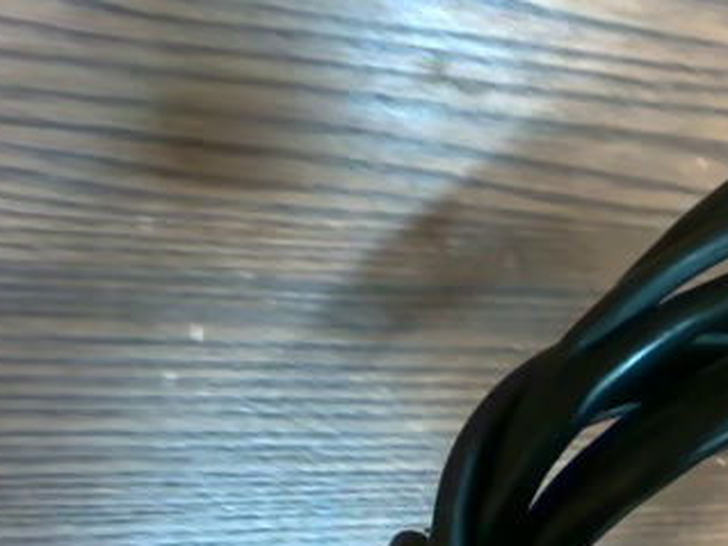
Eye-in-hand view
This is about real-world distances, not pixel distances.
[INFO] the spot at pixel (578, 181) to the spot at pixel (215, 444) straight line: 9.3cm
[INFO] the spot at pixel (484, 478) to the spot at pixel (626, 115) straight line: 10.0cm
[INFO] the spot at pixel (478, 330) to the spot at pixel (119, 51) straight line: 8.5cm
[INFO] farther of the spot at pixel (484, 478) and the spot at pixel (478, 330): the spot at pixel (478, 330)
